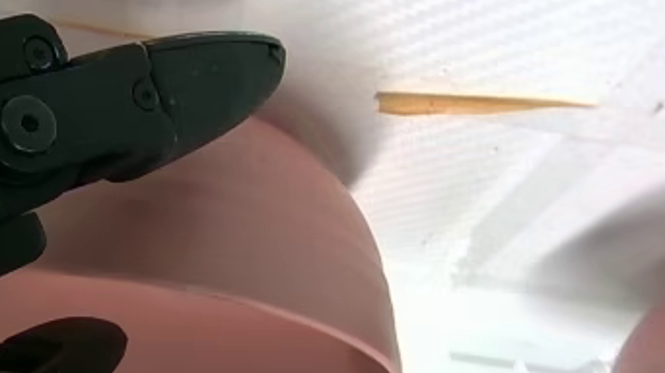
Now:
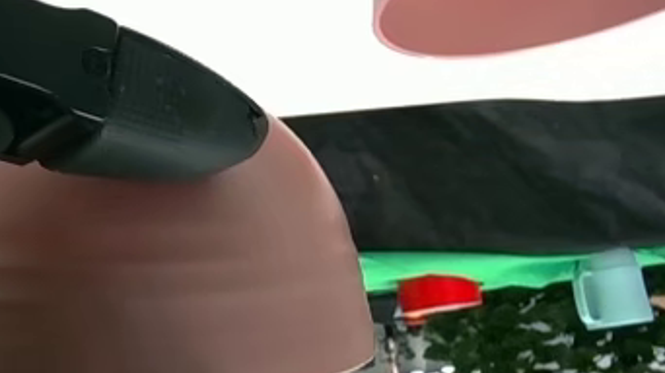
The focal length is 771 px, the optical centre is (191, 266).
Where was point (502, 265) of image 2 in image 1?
out of view
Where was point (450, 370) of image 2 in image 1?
out of view
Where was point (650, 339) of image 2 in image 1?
out of view
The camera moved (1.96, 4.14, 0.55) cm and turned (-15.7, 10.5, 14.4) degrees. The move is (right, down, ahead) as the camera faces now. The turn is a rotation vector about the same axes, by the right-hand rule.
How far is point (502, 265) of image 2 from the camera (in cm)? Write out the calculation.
Same point in image 1: out of view, so can't triangulate
Depth by eye: about 92.9 cm
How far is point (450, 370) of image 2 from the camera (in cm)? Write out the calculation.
Same point in image 1: out of view, so can't triangulate
Depth by eye: about 403.5 cm
